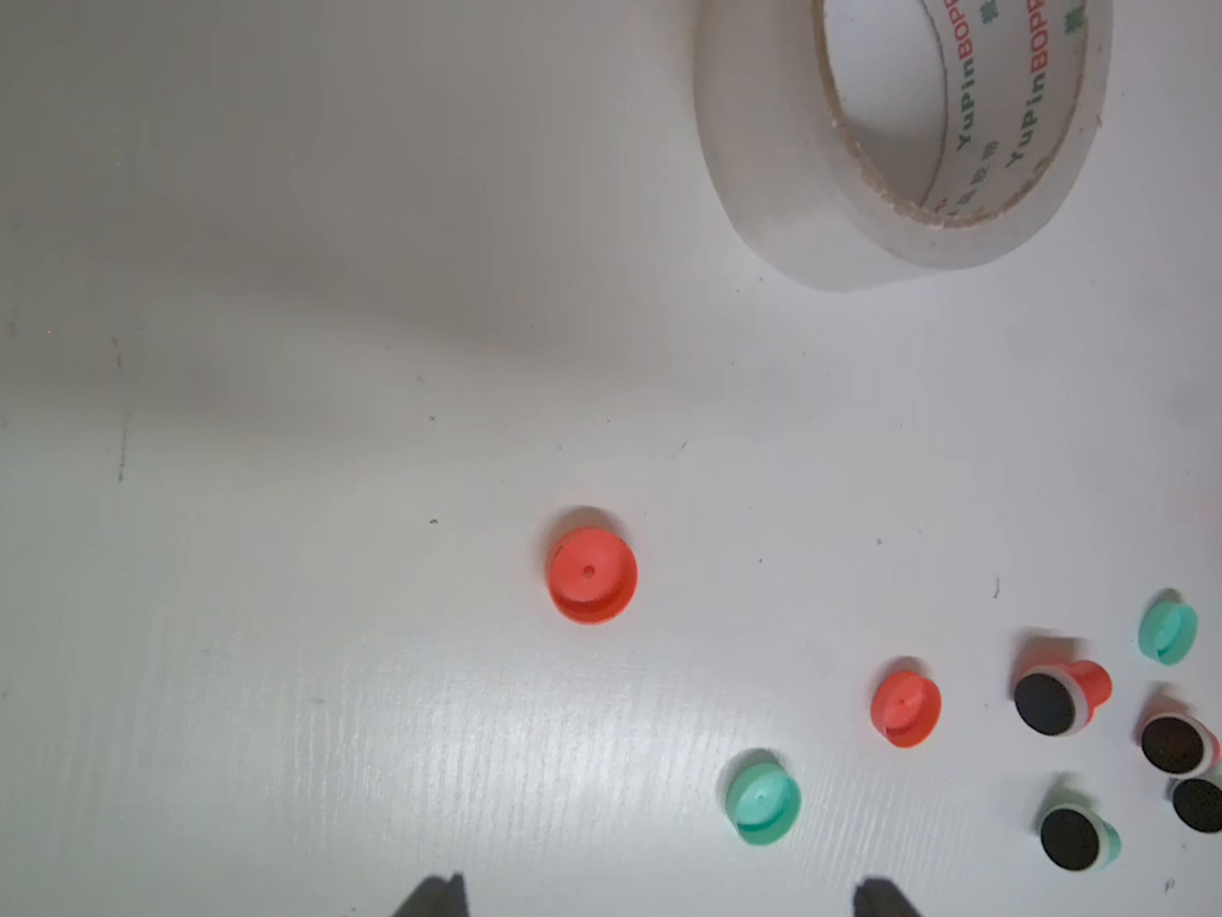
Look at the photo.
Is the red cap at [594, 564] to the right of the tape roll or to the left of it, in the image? Left
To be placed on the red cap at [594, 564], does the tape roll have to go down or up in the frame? Down
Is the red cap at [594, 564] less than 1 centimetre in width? Nope
